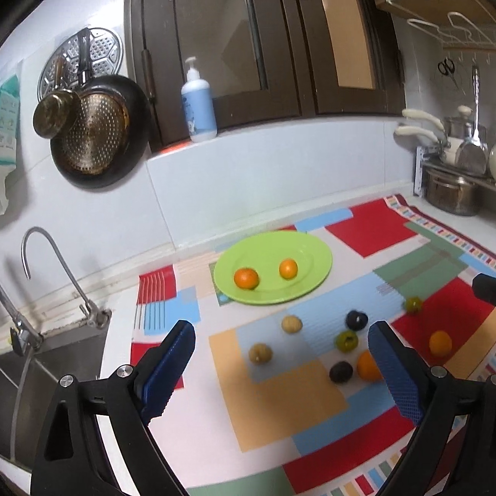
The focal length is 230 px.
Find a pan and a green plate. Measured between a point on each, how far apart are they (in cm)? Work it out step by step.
Pan: pixel (107, 140), depth ≈ 28.2 cm
Green plate: pixel (261, 252), depth ≈ 47.9 cm
Difference across the image ≈ 32.3 cm
Depth difference = 47.9 − 28.2 = 19.7 cm
Distance = √(difference across the image² + depth difference²) = √(32.3² + 19.7²) = 37.8 cm
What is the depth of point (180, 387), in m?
0.251
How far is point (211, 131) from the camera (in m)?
0.402
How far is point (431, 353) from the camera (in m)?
0.239
